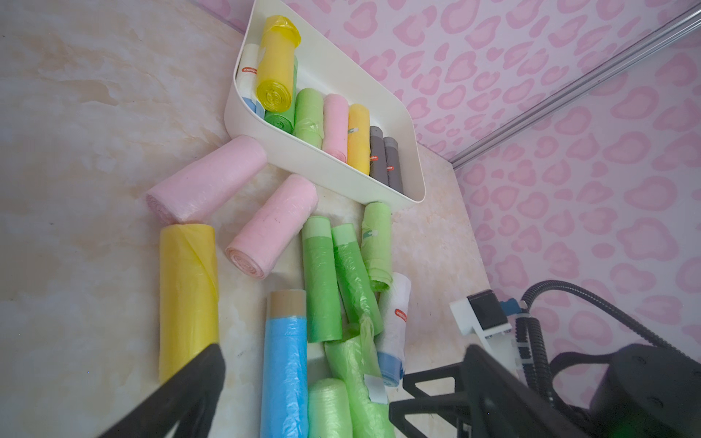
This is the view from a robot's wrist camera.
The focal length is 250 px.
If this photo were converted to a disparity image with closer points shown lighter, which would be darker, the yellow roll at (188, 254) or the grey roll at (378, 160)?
the grey roll
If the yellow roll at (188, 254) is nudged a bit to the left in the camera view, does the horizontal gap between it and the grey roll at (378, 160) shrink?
no
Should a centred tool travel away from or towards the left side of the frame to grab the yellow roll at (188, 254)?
towards
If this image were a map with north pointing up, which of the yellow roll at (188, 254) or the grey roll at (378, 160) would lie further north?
the grey roll
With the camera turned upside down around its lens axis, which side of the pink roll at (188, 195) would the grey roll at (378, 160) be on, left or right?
left
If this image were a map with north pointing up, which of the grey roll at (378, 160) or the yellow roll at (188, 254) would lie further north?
the grey roll
